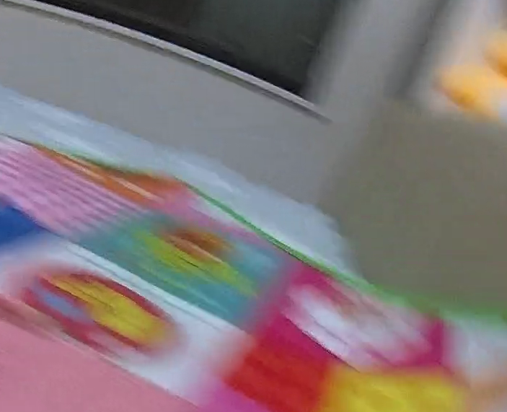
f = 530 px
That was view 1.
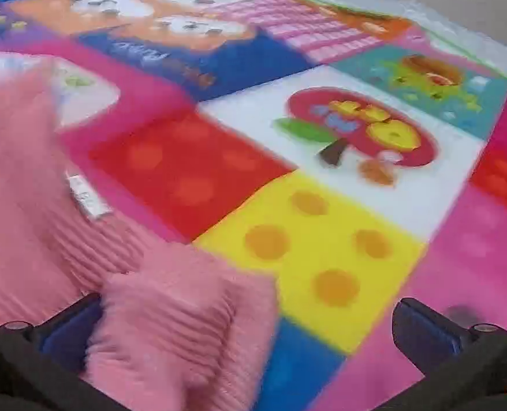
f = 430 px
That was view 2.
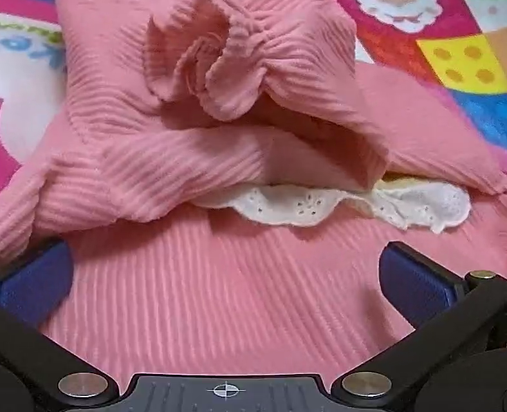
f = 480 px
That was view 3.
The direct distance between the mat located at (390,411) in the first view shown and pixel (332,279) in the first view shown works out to 21.0 cm.
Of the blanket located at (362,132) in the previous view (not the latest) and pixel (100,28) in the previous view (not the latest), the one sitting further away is pixel (100,28) in the previous view (not the latest).
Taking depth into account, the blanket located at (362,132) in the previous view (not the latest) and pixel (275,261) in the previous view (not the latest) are 16.7 cm apart.
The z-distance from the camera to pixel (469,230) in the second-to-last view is 25.7 cm.
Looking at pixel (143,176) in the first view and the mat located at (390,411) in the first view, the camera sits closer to the mat located at (390,411) in the first view.
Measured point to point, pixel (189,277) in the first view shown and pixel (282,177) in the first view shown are 157.3 cm apart.
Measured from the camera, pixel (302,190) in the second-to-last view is 25.6 cm away.
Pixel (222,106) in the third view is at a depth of 15.5 cm.
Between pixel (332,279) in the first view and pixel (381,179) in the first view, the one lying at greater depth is pixel (381,179) in the first view.
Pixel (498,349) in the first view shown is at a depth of 39.1 cm.
